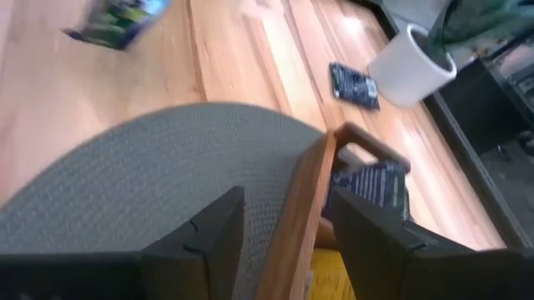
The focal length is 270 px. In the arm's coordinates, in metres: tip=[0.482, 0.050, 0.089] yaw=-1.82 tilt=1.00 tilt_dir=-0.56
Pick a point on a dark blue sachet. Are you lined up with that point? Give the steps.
Dark blue sachet: at (375, 187)
Spot straight below the gripper: (218, 249)
Offset right in the picture ≈ 0.092 m
Offset up in the picture ≈ 0.039 m
Picture right, in the arm's axes = (cos(yaw), sin(yaw)) = (cos(-1.82), sin(-1.82)) = (-0.247, -0.969)
Picture up, in the arm's axes = (-sin(yaw), cos(yaw)) = (0.969, -0.247)
Move = offset right × picture right + offset up × picture up = 0.092 × (-0.247, -0.969) + 0.039 × (0.969, -0.247) = (0.015, -0.099) m
Target = tip + move = (0.482, 0.050) + (0.015, -0.099) = (0.497, -0.049) m
Length of the move = √(0.015² + (-0.099)²) = 0.100 m
Lined up (within 0.02 m)? 0.100 ≥ 0.02, so no
